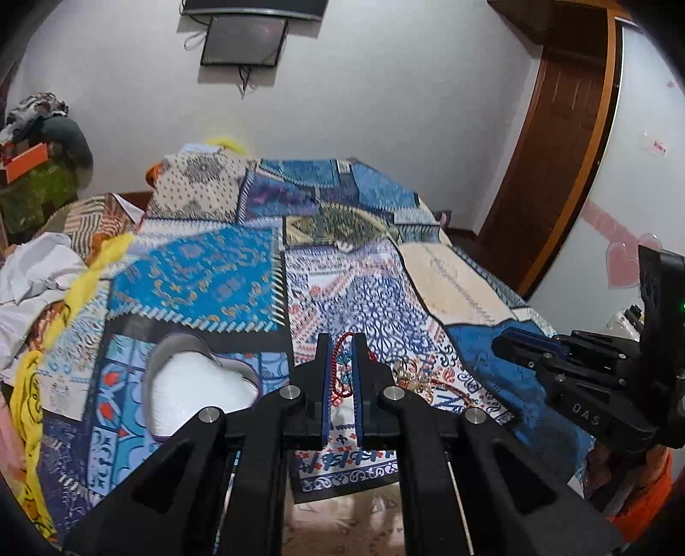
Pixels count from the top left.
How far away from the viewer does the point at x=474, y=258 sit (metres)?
2.003 metres

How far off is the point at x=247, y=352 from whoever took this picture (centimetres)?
23.7 centimetres

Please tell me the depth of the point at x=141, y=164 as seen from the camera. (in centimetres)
106.8 centimetres

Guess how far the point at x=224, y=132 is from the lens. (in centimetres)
116.5 centimetres

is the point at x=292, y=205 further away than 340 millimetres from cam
Yes

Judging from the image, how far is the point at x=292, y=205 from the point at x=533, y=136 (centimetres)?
199.6 centimetres

